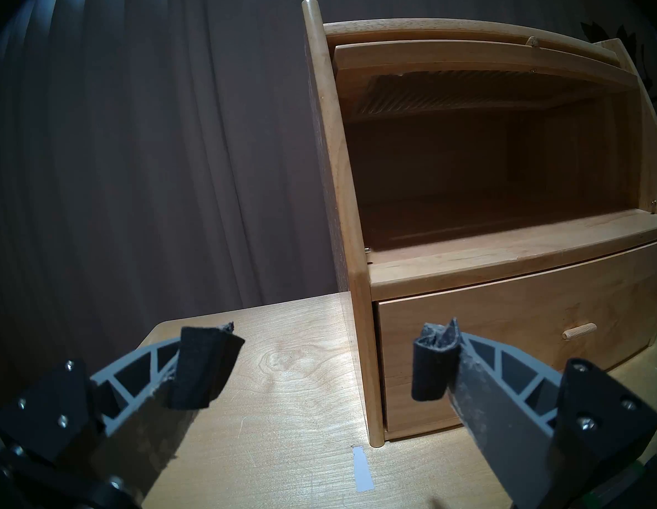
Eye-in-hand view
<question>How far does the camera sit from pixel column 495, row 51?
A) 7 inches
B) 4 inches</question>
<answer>A</answer>
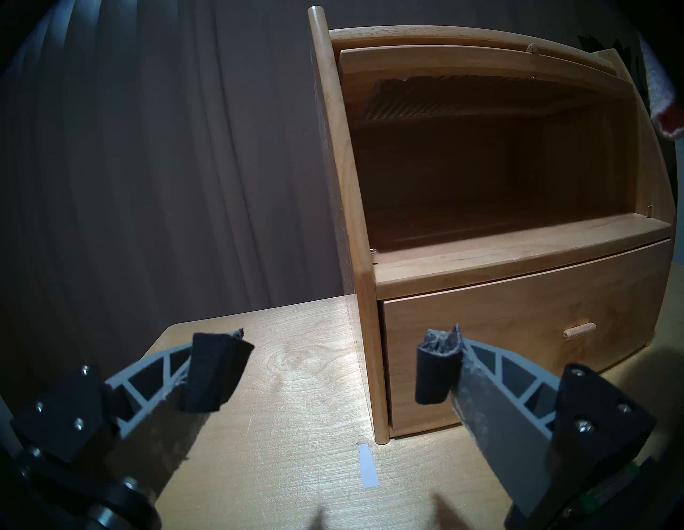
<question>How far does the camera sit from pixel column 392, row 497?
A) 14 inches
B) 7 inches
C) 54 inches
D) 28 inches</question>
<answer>B</answer>
